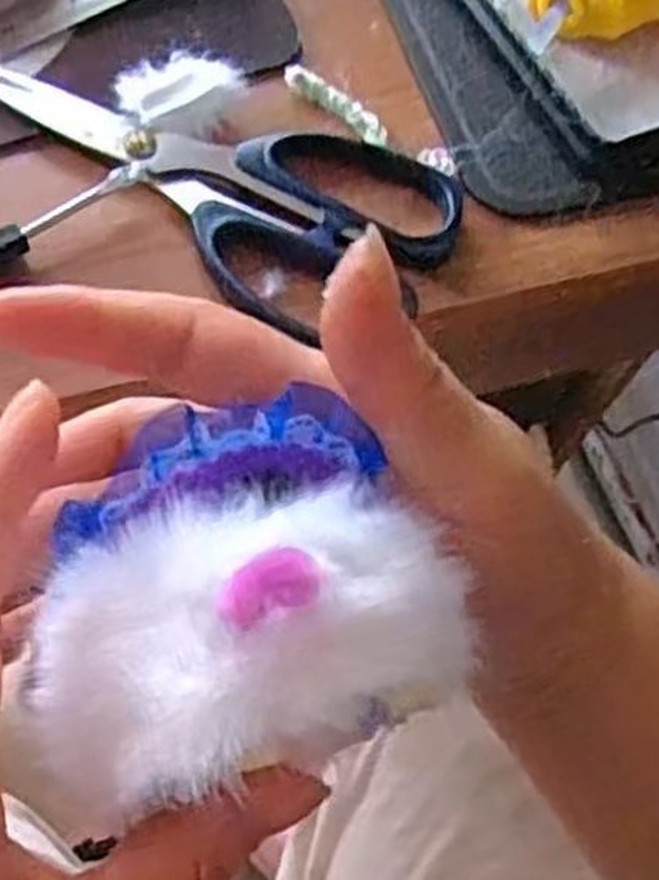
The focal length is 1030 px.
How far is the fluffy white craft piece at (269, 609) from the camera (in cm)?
18.8
